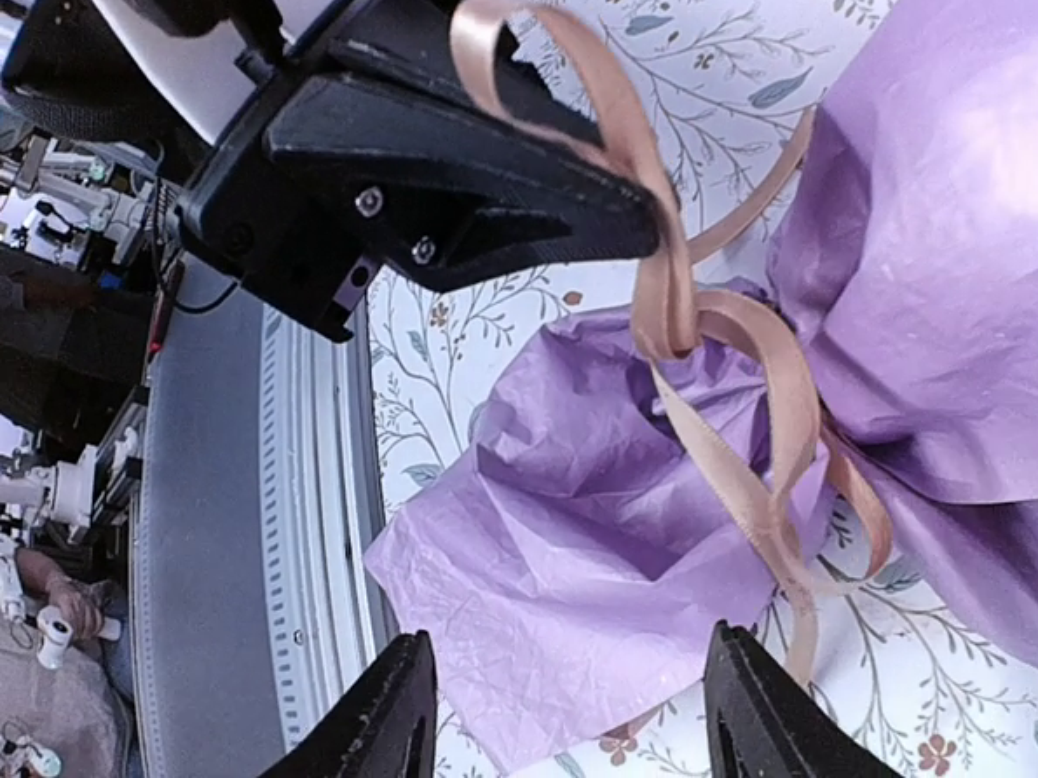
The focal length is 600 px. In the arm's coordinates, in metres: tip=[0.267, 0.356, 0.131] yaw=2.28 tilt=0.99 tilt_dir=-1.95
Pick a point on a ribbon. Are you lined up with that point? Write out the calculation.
Ribbon: at (794, 398)
Where the gripper would land if lowered vertically: (682, 635)
Gap right in the image ≈ 0.032 m
Gap up in the image ≈ 0.054 m
Image right, in the arm's axes = (cos(yaw), sin(yaw)) = (cos(2.28), sin(2.28)) = (-0.651, 0.759)
Image up, in the arm's axes = (-sin(yaw), cos(yaw)) = (-0.759, -0.651)
Move = gap right · image right + gap up · image up = 0.032 · (-0.651, 0.759) + 0.054 · (-0.759, -0.651) = (-0.062, -0.011) m
New position = tip + move = (0.267, 0.356) + (-0.062, -0.011) = (0.205, 0.345) m
Length of the move = √((-0.062)² + (-0.011)²) = 0.063 m
Lined up (within 0.02 m)? 0.063 ≥ 0.02, so no
